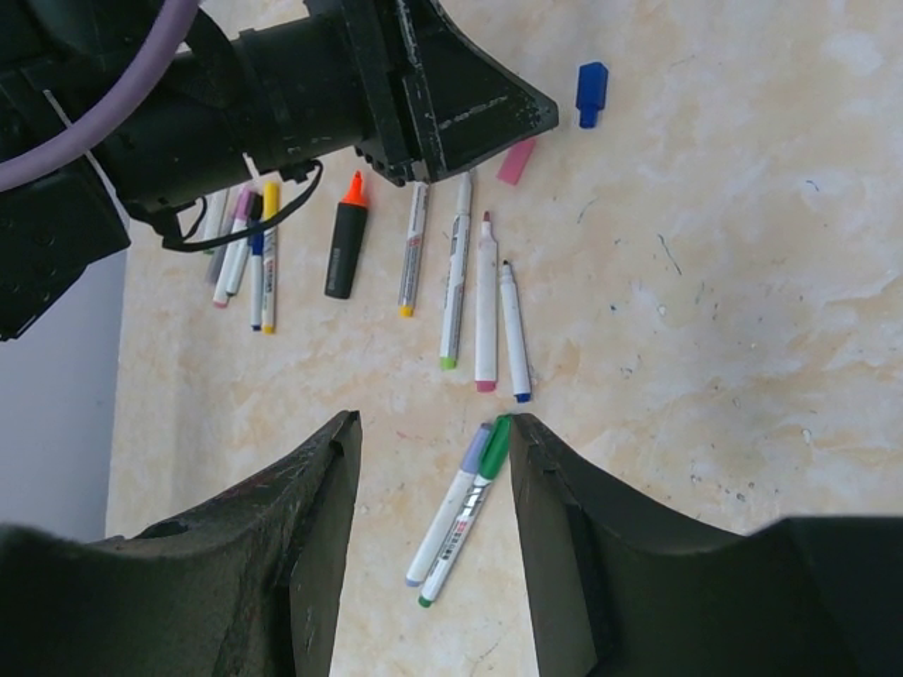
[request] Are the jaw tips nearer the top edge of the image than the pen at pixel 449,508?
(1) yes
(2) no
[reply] (1)
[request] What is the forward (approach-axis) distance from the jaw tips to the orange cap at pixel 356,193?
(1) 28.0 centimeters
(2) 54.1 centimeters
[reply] (1)
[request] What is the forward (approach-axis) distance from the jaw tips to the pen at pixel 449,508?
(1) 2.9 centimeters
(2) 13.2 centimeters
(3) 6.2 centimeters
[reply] (3)
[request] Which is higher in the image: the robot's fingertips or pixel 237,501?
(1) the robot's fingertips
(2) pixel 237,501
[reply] (1)
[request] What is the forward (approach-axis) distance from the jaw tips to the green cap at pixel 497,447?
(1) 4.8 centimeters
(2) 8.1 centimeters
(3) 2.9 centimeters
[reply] (2)
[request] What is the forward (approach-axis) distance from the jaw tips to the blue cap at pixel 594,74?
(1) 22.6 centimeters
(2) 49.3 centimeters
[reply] (1)
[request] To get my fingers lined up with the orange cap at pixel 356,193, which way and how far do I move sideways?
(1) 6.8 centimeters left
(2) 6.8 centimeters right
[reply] (1)
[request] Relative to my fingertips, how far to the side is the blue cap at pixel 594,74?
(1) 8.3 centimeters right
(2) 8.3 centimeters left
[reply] (1)
